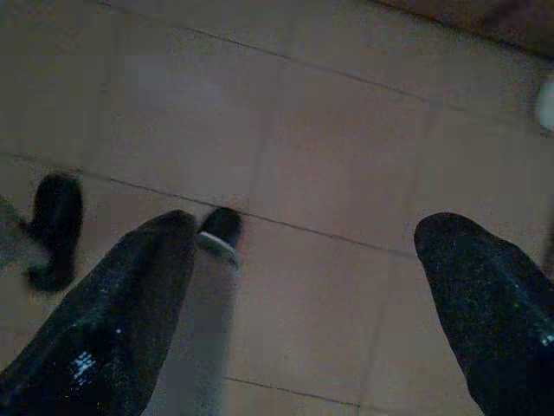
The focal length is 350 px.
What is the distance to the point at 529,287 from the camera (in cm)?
6.3

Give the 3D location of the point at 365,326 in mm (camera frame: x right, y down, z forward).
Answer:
(169, 231, 655)

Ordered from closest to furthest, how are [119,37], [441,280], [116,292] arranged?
1. [116,292]
2. [441,280]
3. [119,37]

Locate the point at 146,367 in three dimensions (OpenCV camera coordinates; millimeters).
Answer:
(-26, 32, 68)

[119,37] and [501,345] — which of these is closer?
[501,345]

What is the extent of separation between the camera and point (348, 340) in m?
0.652

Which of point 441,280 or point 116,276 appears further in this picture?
point 441,280

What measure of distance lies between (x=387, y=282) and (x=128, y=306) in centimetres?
65.3

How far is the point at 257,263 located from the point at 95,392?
584 millimetres

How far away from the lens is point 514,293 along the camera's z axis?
0.063m

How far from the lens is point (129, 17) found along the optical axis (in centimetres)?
60.5

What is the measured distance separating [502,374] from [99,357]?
0.073 meters

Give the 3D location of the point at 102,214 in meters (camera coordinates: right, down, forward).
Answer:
(-0.304, 0.018, 0.605)

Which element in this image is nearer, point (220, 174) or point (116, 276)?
point (116, 276)

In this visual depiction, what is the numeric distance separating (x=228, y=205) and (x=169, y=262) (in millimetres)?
552

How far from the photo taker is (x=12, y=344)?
589 mm

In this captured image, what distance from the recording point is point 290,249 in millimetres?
641

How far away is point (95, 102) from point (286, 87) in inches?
13.25

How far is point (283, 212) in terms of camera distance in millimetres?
636

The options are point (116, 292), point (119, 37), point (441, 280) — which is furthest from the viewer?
point (119, 37)

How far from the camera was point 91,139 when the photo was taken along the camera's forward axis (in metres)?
0.599

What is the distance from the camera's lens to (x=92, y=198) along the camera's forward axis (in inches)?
23.73

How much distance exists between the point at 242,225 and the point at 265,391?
0.311 metres
